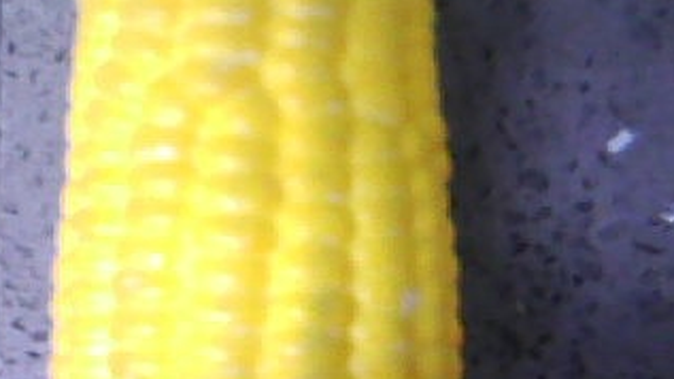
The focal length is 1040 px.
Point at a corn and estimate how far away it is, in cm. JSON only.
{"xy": [256, 367], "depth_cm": 10.1}
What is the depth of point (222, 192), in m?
0.10
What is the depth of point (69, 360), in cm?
10.8
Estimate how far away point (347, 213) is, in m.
0.10
